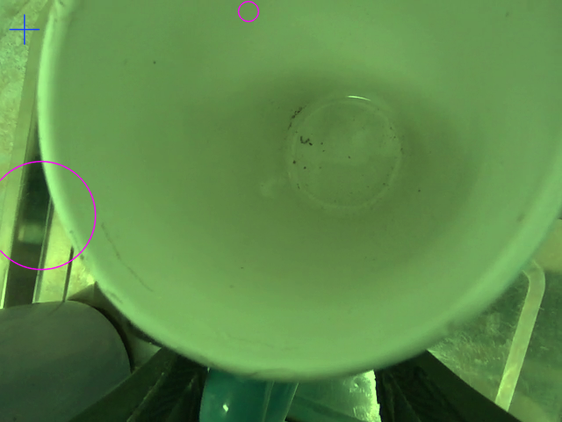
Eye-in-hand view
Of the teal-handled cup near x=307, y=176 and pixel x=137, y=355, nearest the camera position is the teal-handled cup near x=307, y=176.
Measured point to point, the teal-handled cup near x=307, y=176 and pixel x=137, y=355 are 130 mm apart.
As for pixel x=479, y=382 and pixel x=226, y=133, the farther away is pixel x=479, y=382.
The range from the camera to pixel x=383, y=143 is 140 mm.
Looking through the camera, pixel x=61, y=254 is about 195 mm away.
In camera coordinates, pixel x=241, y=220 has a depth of 98 mm.
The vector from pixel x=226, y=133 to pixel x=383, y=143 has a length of 67 mm.
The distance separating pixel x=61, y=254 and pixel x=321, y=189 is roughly 155 mm.
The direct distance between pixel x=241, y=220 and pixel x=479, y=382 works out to 117 mm.
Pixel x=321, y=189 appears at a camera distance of 147 mm.
